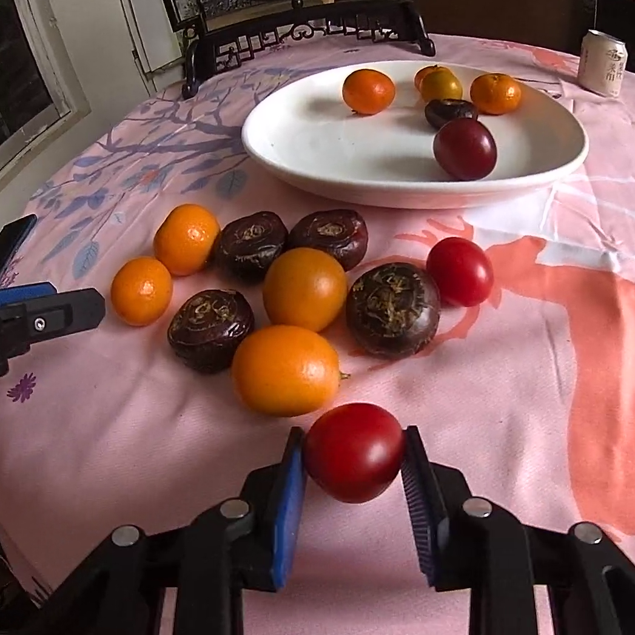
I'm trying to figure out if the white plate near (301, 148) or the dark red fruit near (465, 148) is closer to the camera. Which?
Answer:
Going with the dark red fruit.
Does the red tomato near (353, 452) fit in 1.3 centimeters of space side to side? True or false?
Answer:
False.
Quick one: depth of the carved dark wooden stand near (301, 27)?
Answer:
Maybe 42.9 centimeters.
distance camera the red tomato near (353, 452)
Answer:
I'd estimate 10.3 centimeters.
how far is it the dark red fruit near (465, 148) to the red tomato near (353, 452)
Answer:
About 17.4 centimeters apart.
